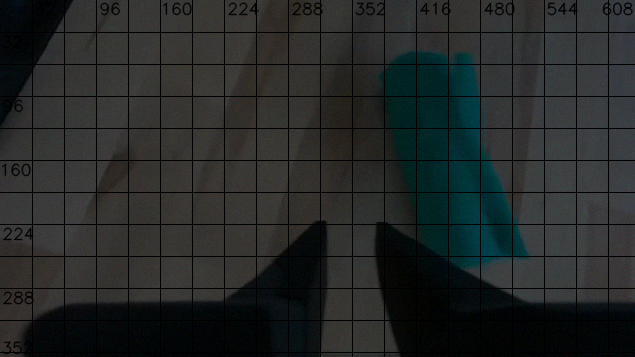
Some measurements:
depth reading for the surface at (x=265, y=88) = 18.0 cm
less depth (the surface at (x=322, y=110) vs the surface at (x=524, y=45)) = the surface at (x=322, y=110)
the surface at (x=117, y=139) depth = 16.2 cm
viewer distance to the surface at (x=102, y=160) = 15.9 cm
